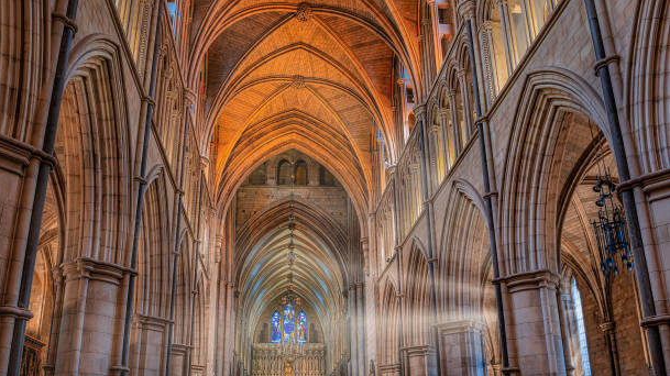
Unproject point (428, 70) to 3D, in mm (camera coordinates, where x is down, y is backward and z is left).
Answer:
(-3357, -17143, -2679)

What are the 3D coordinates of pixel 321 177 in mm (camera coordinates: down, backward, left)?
(-620, -35499, 785)

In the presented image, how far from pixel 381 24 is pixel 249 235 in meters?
18.3

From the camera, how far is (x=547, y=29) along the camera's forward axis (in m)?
9.49

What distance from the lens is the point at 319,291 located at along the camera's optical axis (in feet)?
170

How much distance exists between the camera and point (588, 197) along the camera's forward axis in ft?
55.5

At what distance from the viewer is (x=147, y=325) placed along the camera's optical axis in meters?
12.9

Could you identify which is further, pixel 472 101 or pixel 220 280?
pixel 220 280

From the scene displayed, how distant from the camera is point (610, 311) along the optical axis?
1774 cm

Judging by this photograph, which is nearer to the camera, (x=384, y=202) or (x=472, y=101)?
(x=472, y=101)

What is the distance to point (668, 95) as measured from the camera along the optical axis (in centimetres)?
704

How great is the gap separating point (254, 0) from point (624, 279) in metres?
14.3

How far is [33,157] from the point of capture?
6224mm

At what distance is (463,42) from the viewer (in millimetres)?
13690

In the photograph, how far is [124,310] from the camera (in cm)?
986

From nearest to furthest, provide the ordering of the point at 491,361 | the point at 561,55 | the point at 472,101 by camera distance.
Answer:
1. the point at 561,55
2. the point at 472,101
3. the point at 491,361

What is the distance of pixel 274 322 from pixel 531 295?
4892cm

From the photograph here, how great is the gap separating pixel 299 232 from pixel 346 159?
36.8ft

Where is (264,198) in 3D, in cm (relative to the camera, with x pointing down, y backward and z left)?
(61, -3478, 410)

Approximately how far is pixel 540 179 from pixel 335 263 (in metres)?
28.2

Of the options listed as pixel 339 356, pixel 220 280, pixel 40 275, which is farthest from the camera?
pixel 339 356

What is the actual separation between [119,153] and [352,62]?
45.9 feet

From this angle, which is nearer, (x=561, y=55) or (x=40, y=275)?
(x=561, y=55)
